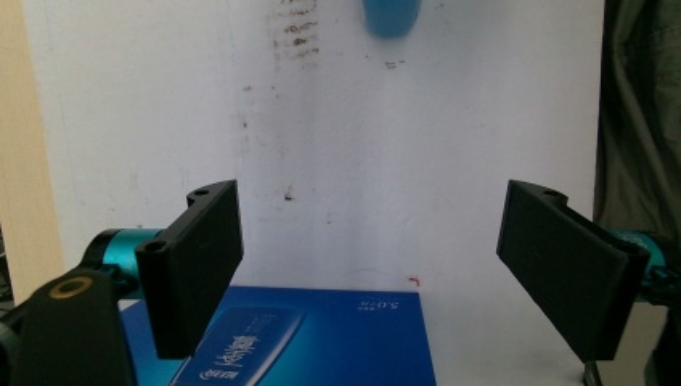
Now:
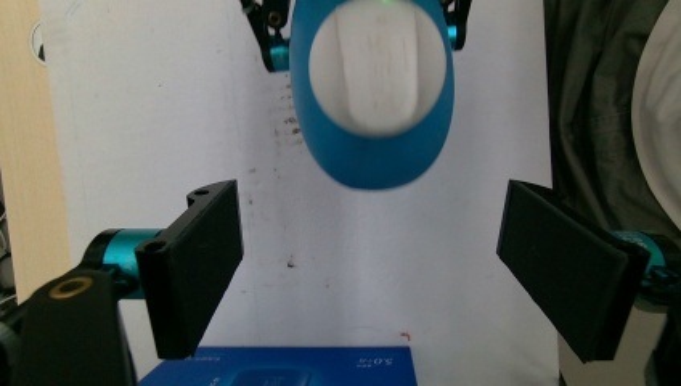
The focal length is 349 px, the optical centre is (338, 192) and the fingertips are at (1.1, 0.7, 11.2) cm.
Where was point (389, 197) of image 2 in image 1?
[403, 122]
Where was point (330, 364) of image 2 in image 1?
[327, 305]
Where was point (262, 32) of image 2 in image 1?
out of view
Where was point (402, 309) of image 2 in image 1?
[412, 252]
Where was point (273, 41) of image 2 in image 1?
out of view
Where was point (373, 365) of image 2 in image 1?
[376, 309]
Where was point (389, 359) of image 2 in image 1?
[394, 303]
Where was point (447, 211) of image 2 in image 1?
[470, 141]
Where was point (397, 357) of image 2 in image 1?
[403, 302]
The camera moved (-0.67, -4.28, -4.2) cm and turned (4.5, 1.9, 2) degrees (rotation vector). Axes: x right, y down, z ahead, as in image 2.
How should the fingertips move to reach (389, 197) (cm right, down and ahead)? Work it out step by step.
In image 1: (403, 122)
Lens distortion: small
With the camera's turn undone = (403, 122) rotated by (-4.5, -1.9, -2) degrees = (388, 148)
Disparity in y = 148 - 197 = -49 px
Pixels from centre = 148 - 192 = -44 px
Depth = (focal length * move down - pixels from centre * move ahead) / disparity = (349 * (-4.28) - (-44) * (-4.2)) / (-49) = (-1493.72 - 184.8) / (-49) = -1678.52 / (-49) = 34.3 cm
Right of the camera = (x - centre x) * depth / focal length = (389 - 338) * 34.3 / 349 = 5.0 cm
Down from the camera = (y - centre y) * depth / focal length = (197 - 192) * 34.3 / 349 = 0.5 cm
Offset = (right, down, depth) - fingertips = (5.0, 0.5, 34.3) - (1.1, 0.7, 11.2) = (3.9, -0.2, 23.1) cm
Would the fingertips close on that exact spot? no
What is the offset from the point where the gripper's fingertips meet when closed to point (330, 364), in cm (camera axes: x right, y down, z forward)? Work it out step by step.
In image 1: (327, 305)
Lens distortion: small
With the camera's turn undone = (327, 305) rotated by (-4.5, -1.9, -2) degrees = (319, 337)
Disparity in y = 337 - 364 = -27 px
Pixels from centre = 337 - 192 = 145 px
Depth = (focal length * move down - pixels from centre * move ahead) / disparity = (349 * (-4.28) - 145 * (-4.2)) / (-27) = (-1493.72 - (-609)) / (-27) = -884.72 / (-27) = 32.8 cm
Right of the camera = (x - centre x) * depth / focal length = (330 - 338) * 32.8 / 349 = -0.8 cm
Down from the camera = (y - centre y) * depth / focal length = (364 - 192) * 32.8 / 349 = 16.2 cm
Offset = (right, down, depth) - fingertips = (-0.8, 16.2, 32.8) - (1.1, 0.7, 11.2) = (-1.9, 15.5, 21.6) cm
Would the fingertips close on that exact spot? no
